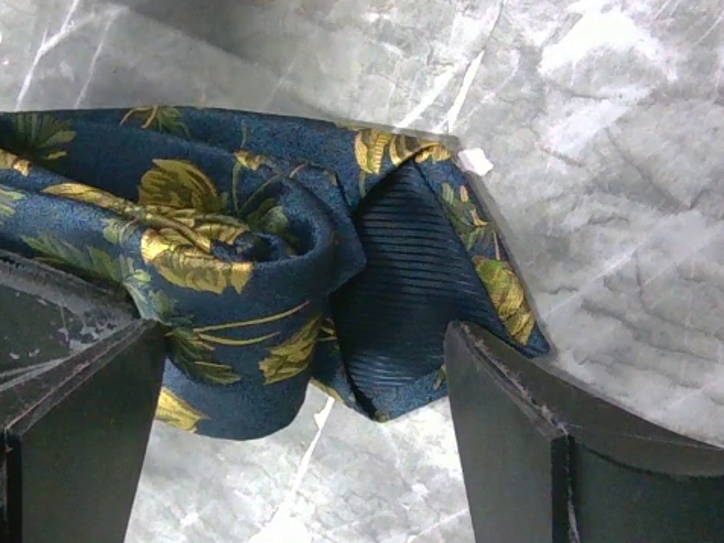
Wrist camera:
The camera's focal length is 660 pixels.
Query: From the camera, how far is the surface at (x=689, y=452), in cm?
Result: It's about 7.5 centimeters away.
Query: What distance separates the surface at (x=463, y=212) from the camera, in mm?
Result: Depth: 146 millimeters.
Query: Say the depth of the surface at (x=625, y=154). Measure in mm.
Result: About 130 millimeters.
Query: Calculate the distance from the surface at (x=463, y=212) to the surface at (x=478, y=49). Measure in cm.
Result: Somewhere around 3.5 centimeters.
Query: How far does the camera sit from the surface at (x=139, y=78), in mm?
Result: Looks like 205 millimeters.
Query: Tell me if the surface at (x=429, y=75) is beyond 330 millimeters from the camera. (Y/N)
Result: N
